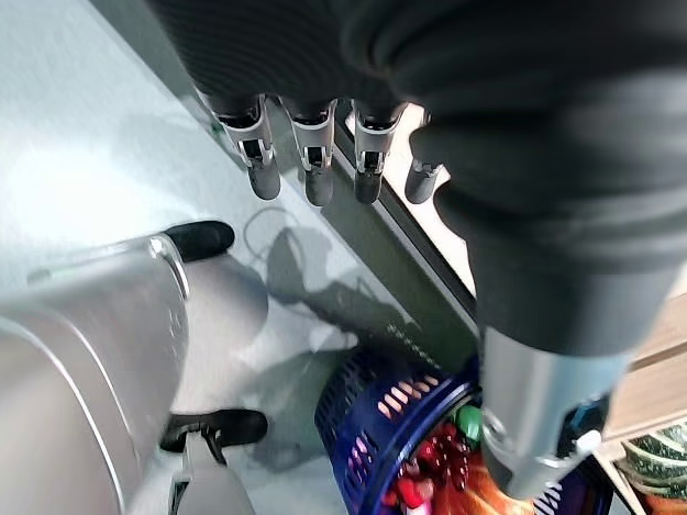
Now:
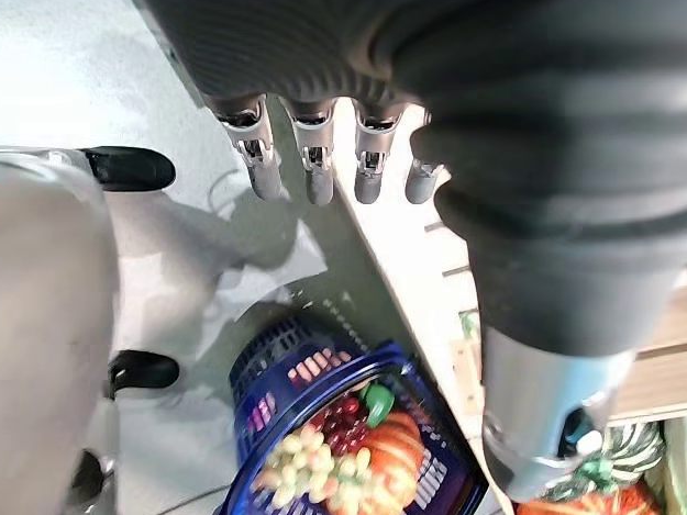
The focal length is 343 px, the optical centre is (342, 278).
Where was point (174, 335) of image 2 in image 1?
[257, 387]
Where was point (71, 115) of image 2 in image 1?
[141, 205]
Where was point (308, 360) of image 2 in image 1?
[394, 390]
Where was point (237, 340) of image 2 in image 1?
[315, 382]
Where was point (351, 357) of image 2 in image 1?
[438, 380]
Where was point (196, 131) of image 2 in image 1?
[245, 194]
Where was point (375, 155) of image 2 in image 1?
on the gripper
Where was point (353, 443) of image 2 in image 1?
[461, 470]
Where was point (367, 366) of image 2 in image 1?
[459, 387]
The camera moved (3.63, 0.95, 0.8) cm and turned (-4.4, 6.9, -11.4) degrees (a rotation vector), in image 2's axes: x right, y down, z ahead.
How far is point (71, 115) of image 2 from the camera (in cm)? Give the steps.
Match in image 1: (141, 205)
Lens distortion: small
Without the rotation = (141, 205) rotated by (4.4, -6.9, 11.4) degrees = (99, 123)
Shift in x = 99 − 71 = 28 px
Pixels from centre = 99 − 342 = -243 px
Depth = (focal length × move right − pixels from centre × move ahead) / shift = (343 × 3.63 − (-243) × 0.8) / 28 = (1245.09 − (-194.4)) / 28 = 1439.49 / 28 = 51.4 cm
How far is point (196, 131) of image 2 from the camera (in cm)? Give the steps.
Match in image 1: (245, 194)
Lens distortion: small
Without the rotation = (245, 194) rotated by (4.4, -6.9, 11.4) degrees = (219, 138)
Shift in x = 219 − 196 = 23 px
Pixels from centre = 219 − 342 = -123 px
Depth = (focal length × move right − pixels from centre × move ahead) / shift = (343 × 3.63 − (-123) × 0.8) / 23 = (1245.09 − (-98.4)) / 23 = 1343.49 / 23 = 58.4 cm
